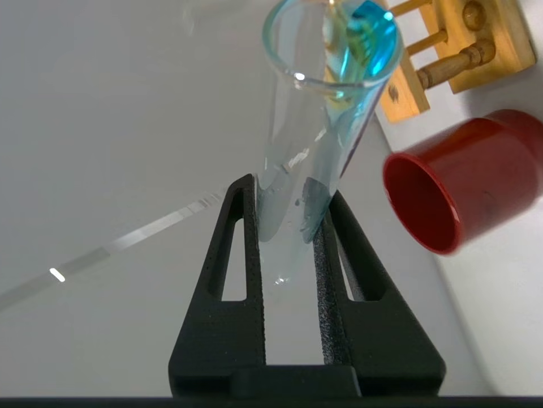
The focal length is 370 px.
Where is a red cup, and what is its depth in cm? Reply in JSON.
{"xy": [469, 175], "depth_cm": 22.8}
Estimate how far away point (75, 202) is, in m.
0.423
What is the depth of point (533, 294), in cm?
33.2
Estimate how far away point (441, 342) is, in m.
0.484
